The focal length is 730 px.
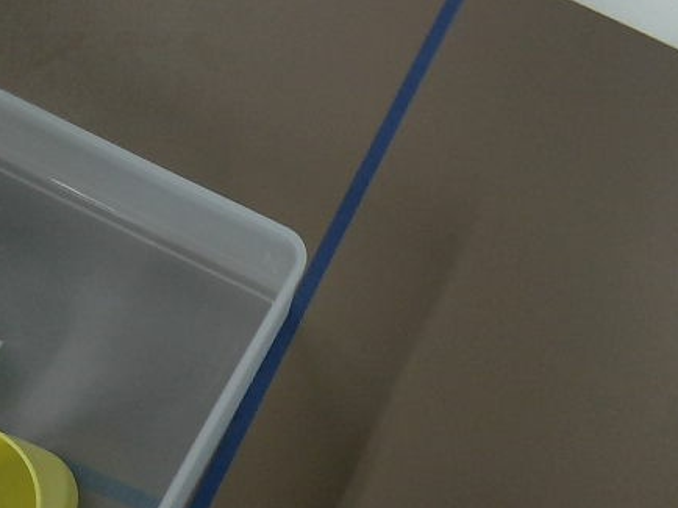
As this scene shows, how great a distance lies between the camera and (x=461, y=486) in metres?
0.389

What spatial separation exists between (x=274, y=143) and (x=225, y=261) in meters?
0.080

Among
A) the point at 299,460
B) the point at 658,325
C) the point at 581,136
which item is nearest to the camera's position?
the point at 299,460

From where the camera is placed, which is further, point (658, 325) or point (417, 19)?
point (417, 19)

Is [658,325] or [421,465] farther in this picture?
[658,325]

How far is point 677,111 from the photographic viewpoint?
459 mm

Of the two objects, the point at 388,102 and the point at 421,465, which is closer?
the point at 421,465

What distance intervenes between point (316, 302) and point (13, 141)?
0.581 feet

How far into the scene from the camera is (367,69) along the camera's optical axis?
0.459 metres

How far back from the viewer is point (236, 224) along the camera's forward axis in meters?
0.337

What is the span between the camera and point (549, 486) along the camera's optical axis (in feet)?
1.280

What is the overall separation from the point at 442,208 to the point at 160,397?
7.64 inches

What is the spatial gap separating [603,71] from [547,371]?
20.0cm

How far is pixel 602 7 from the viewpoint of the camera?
0.598 meters

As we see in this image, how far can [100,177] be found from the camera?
0.375m

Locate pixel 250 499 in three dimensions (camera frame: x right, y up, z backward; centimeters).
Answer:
(-4.7, -13.1, -38.4)

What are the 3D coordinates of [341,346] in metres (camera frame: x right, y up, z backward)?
(0.001, -0.052, -0.409)

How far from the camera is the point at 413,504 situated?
386mm

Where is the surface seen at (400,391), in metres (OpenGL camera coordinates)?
(0.035, -0.077, -0.403)

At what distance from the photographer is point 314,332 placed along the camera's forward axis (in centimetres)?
41.0

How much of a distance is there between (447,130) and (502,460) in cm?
20.0

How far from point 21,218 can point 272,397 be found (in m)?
0.173

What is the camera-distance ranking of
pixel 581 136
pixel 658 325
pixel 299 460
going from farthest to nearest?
1. pixel 581 136
2. pixel 658 325
3. pixel 299 460
